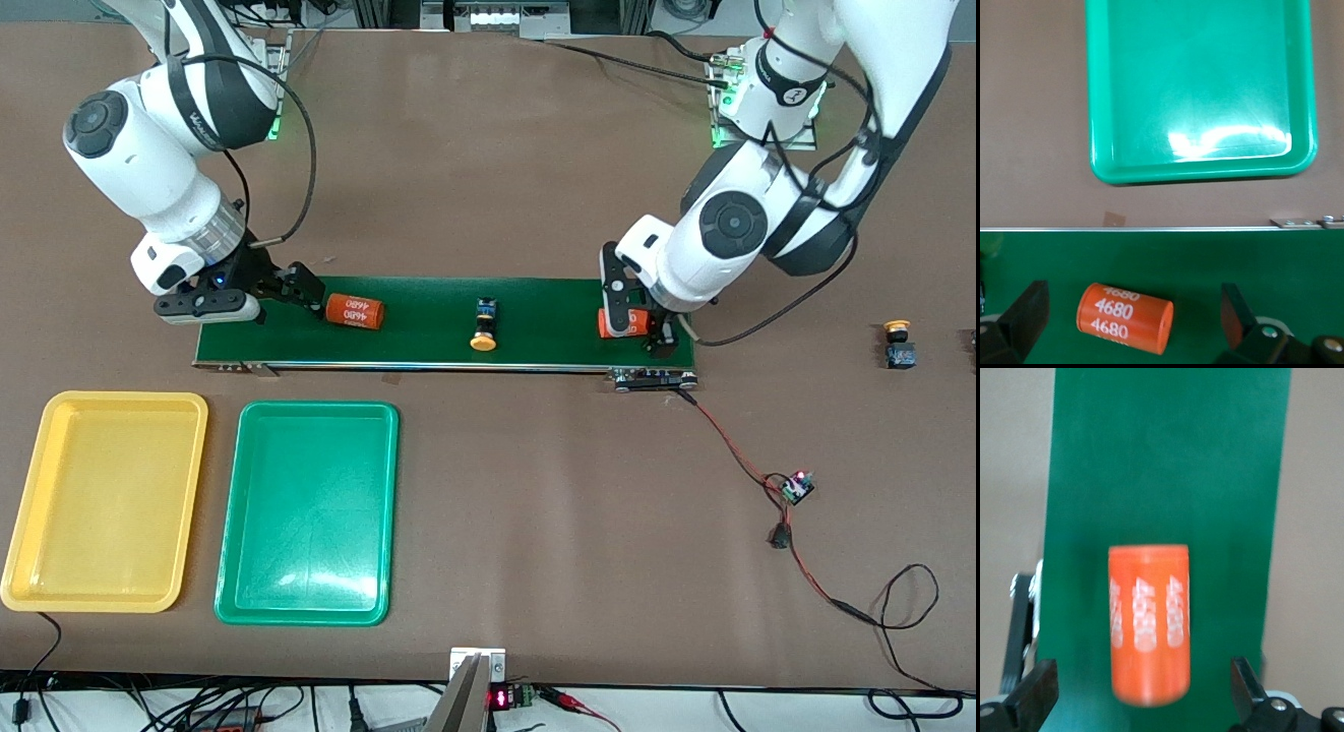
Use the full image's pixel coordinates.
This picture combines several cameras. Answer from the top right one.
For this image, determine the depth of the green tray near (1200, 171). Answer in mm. 323 millimeters.
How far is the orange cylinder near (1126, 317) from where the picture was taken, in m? 0.257 meters.
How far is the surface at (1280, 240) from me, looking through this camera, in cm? 25.8 centimeters.
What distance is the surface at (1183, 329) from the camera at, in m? 0.277 meters.
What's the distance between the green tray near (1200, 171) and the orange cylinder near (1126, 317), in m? 0.164 meters.
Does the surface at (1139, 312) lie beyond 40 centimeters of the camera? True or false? False.
